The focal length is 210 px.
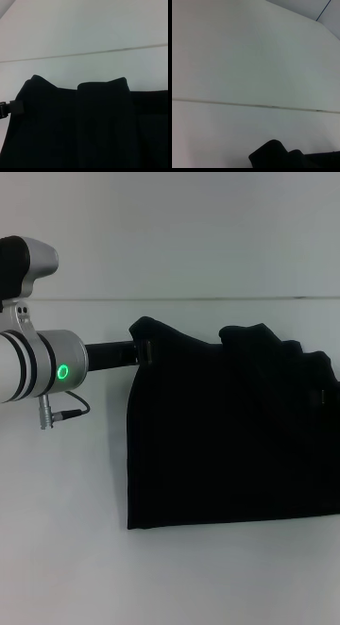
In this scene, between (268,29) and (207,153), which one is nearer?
(207,153)

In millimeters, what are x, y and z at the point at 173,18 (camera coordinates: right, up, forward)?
(-159, 128, 417)

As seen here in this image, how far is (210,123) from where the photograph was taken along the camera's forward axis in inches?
10.42

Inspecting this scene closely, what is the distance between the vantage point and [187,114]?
0.259 m

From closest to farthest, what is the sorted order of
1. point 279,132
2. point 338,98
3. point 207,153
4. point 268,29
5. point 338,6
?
1. point 207,153
2. point 279,132
3. point 338,98
4. point 268,29
5. point 338,6

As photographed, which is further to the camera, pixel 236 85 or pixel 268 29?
pixel 268 29

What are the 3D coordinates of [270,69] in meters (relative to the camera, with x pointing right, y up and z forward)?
(0.030, 0.030, 0.445)

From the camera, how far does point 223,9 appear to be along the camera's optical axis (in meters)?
0.575

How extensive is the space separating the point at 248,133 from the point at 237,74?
12.5cm

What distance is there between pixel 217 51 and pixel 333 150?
0.264 metres

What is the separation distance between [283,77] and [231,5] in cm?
30.9

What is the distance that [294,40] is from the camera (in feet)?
2.154

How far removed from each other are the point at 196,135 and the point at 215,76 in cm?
12.0

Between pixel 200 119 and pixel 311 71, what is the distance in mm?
352

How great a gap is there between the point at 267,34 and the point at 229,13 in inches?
4.60

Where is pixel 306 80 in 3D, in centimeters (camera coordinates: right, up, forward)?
(11.6, 0.8, 48.8)

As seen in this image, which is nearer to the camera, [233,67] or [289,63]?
[233,67]

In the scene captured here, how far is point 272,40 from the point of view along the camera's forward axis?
1.878ft

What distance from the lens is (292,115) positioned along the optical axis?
360mm

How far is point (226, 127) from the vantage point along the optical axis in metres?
0.272

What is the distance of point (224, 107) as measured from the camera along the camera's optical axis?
29.8 cm

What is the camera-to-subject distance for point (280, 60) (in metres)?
0.499

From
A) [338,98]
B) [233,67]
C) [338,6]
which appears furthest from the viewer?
[338,6]
